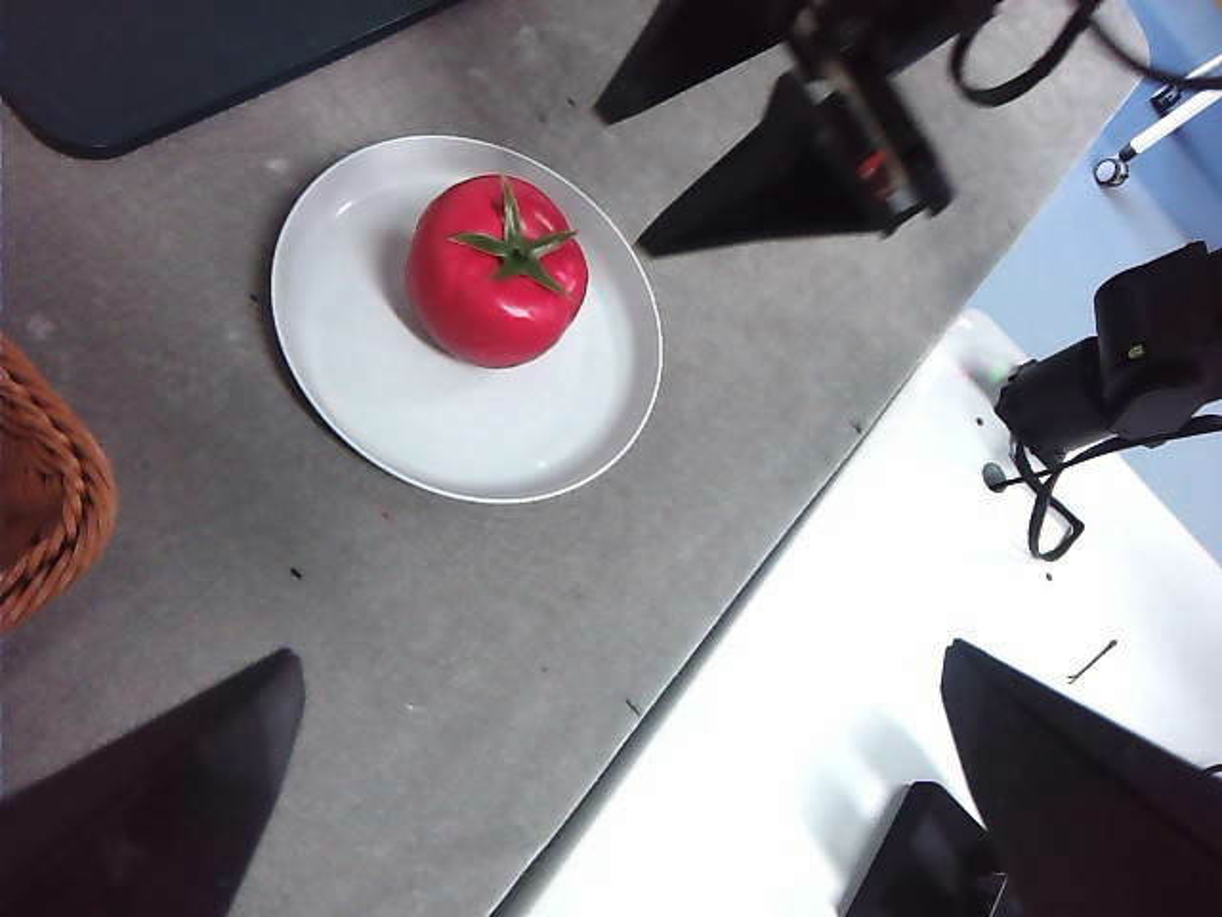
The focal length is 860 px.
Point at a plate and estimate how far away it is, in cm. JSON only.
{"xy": [520, 434], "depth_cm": 41.4}
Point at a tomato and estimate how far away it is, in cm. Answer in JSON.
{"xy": [499, 276], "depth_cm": 36.8}
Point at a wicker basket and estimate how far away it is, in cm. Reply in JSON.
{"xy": [58, 482], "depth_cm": 27.4}
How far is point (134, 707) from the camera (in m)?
0.32
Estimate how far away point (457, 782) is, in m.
0.36
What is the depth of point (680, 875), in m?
0.39
